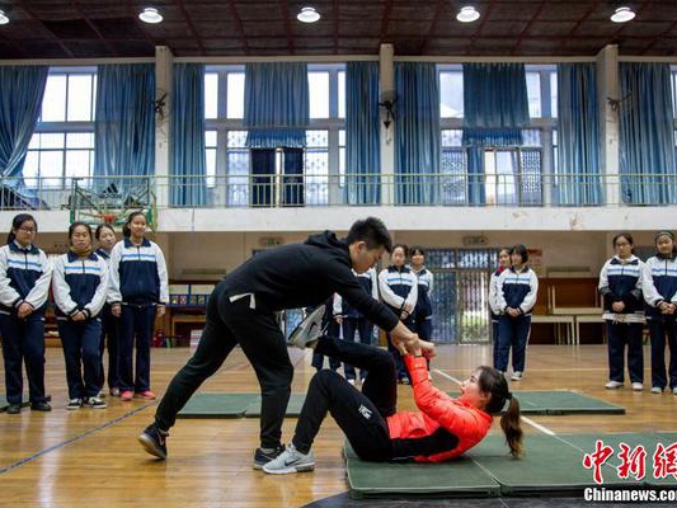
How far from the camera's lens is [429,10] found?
12660 mm

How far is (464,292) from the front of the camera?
50.6ft

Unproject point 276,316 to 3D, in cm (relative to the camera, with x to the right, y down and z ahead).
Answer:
(-28, 28, 298)

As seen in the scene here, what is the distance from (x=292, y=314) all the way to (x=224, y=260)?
79.8 inches

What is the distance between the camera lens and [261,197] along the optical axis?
49.7 ft

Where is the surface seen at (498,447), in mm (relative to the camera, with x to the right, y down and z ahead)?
(773, 936, 3196)

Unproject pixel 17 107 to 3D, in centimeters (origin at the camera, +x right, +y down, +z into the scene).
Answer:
(-722, -329, 1492)

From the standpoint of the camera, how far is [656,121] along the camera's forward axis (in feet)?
48.9

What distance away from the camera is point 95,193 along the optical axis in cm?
1322

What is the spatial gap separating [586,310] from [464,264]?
2.85 m

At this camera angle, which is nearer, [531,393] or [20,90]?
[531,393]

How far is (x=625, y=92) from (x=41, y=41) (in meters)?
12.9

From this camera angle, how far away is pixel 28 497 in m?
2.46

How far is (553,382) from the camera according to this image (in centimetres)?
633

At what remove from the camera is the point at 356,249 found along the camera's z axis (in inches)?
110

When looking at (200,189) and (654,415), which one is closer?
(654,415)

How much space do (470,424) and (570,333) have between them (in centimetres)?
1297

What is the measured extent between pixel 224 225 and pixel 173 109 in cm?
339

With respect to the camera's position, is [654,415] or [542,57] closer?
[654,415]

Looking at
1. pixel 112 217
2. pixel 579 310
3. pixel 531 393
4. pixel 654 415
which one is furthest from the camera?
pixel 579 310

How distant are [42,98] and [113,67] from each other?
1.75 m

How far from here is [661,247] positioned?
5.51 metres

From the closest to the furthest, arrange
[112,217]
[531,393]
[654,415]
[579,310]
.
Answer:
[654,415], [531,393], [112,217], [579,310]
